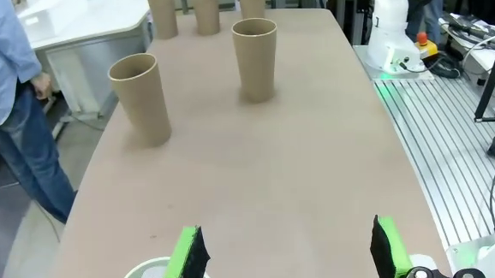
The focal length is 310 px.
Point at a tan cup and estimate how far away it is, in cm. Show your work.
Position in the image: (146, 109)
Edge pixels: (122, 106), (163, 95)
Span in pixels = √((163 - 122)² + (106 - 95)²) = 42 px
True span ≈ 7.4 cm
Depth = focal length × true span / span in pixels = 310 × 7.4 / 42 = 54.6 cm
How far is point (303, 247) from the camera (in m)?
0.41
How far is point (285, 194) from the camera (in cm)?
48.2
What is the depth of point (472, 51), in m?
0.92
